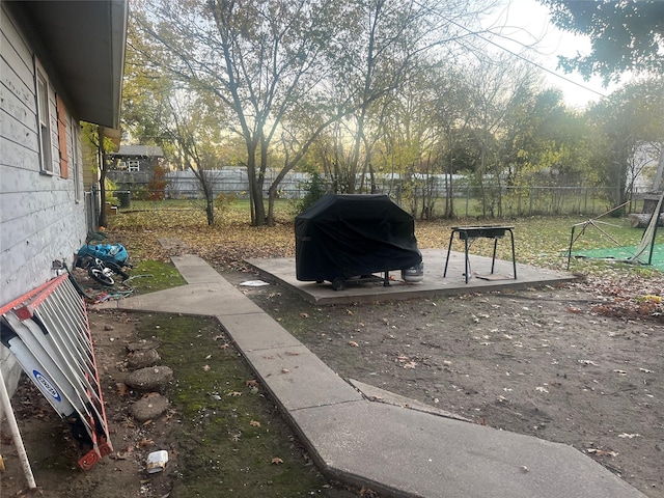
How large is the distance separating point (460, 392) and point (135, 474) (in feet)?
8.47

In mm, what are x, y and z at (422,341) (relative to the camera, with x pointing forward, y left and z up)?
(5383, -1051, -1075)

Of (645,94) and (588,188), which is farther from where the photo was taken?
(588,188)

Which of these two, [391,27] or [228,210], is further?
[228,210]

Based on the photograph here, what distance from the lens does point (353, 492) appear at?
8.57 ft

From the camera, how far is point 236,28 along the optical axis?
15992 mm

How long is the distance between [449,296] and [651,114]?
2058 cm

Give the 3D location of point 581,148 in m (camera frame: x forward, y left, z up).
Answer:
(25.94, -13.91, 5.58)

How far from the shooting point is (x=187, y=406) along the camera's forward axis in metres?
3.64

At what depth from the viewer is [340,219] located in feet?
23.2

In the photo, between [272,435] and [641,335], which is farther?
[641,335]

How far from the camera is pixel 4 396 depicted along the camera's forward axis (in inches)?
94.7

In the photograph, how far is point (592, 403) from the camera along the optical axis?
3830 mm

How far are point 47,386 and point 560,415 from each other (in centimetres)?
355

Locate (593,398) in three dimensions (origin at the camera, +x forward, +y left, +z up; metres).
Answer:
(3.90, -2.20, -1.26)

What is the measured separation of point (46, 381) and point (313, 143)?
18.3 m

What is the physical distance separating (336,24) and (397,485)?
16.0 meters

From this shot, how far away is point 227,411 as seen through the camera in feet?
11.7

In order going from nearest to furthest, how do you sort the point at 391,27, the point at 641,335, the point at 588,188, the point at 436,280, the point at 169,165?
1. the point at 641,335
2. the point at 436,280
3. the point at 391,27
4. the point at 588,188
5. the point at 169,165

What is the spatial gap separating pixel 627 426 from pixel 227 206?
62.2ft

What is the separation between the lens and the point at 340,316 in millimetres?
6395

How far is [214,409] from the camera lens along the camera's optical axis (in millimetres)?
3594

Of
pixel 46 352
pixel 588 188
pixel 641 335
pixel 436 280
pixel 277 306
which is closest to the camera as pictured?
pixel 46 352
